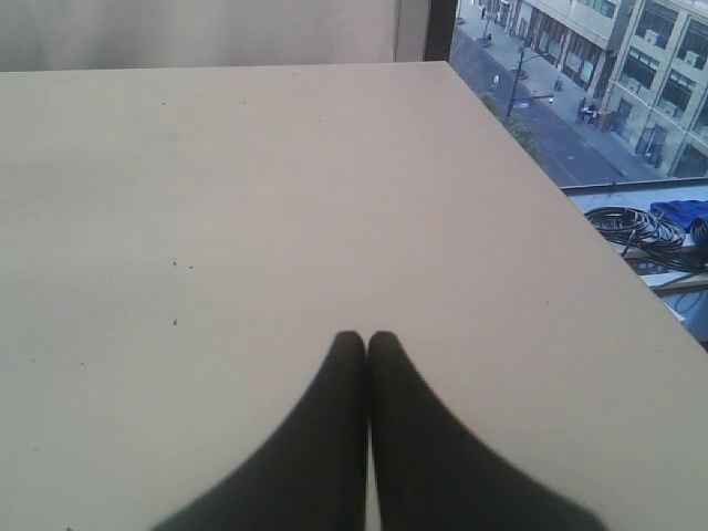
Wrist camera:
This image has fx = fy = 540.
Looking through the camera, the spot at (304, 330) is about 34.3 centimetres away.
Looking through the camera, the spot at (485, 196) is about 48.1 centimetres away.
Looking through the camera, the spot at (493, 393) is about 31.1 centimetres away.
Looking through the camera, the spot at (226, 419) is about 29.0 centimetres away.
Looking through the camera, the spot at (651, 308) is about 37.6 centimetres away.
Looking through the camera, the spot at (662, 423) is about 30.1 centimetres away.
